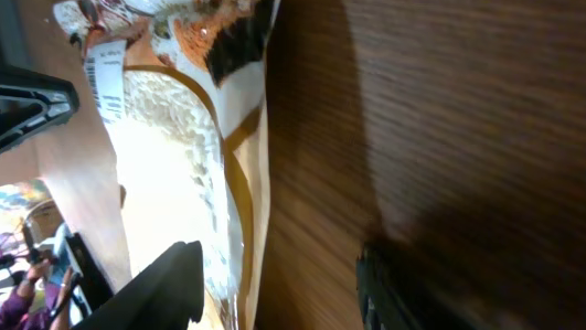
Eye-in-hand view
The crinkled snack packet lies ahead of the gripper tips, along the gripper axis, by 4.3 cm.
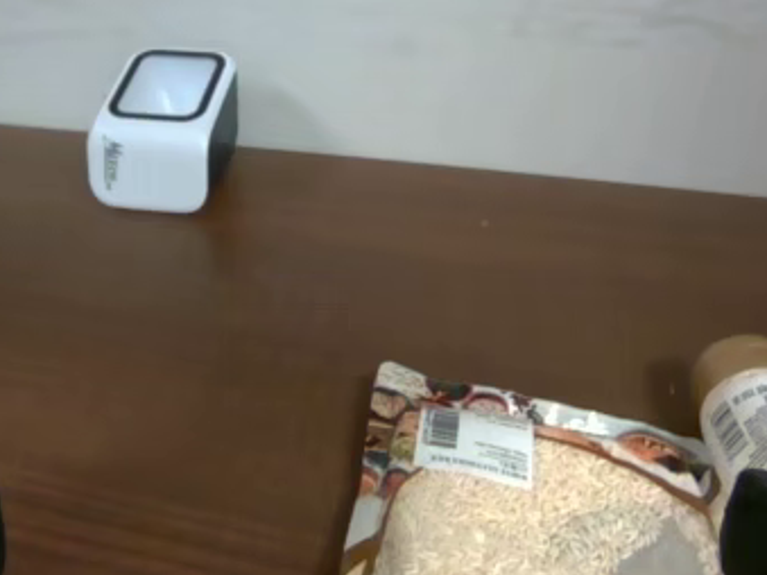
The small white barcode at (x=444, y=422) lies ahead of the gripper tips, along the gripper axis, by 18.4 cm.
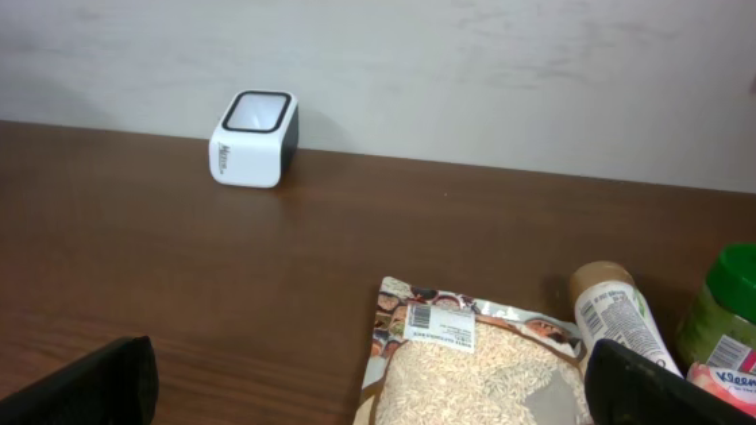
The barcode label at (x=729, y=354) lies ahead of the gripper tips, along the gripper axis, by 14.0 cm.
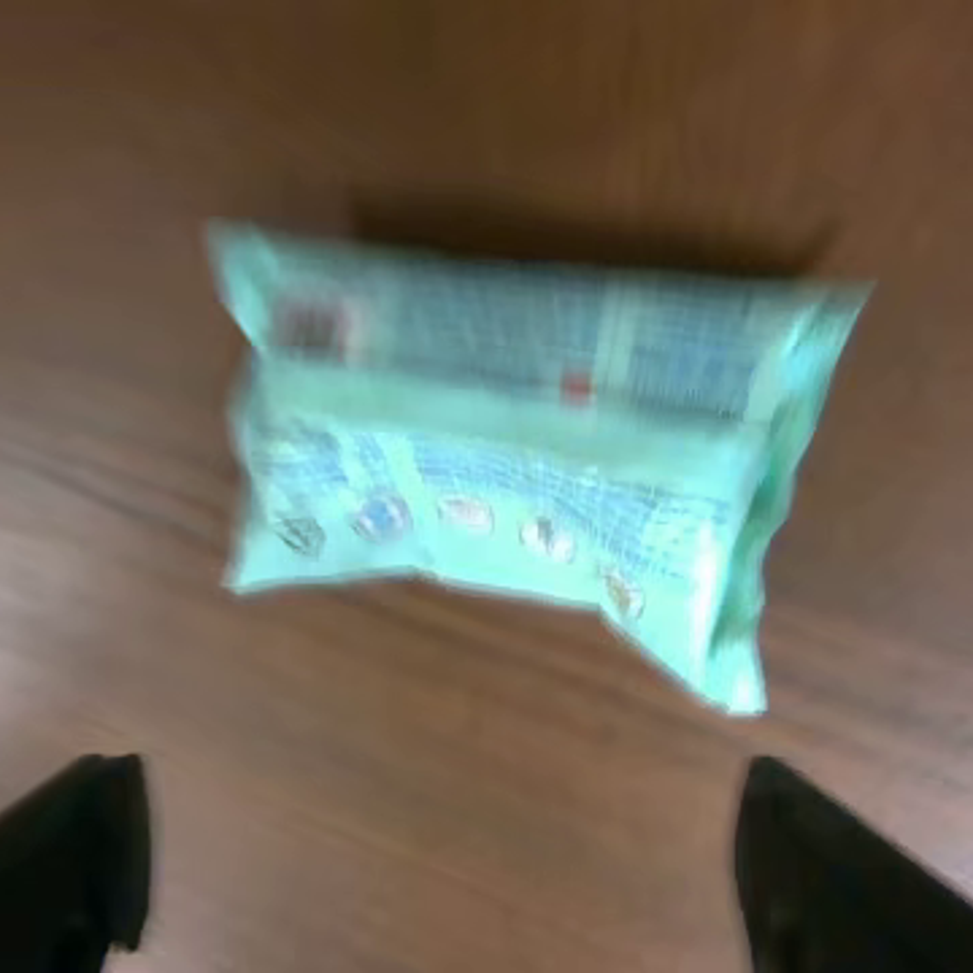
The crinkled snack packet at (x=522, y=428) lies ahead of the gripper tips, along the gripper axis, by 8.6 cm.
